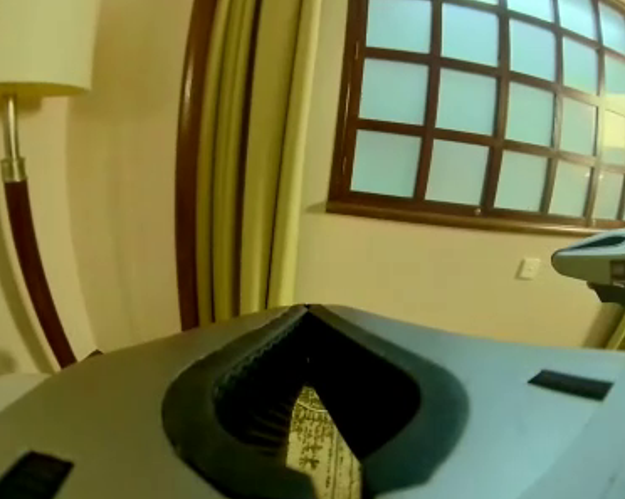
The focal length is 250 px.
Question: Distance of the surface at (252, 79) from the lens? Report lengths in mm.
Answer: 550 mm

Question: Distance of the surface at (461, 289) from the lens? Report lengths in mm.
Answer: 1012 mm

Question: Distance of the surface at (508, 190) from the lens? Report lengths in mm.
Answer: 840 mm

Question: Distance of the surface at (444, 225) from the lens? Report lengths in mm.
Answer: 905 mm

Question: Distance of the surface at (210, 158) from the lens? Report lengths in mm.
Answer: 661 mm

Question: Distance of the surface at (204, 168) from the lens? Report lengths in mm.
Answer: 666 mm

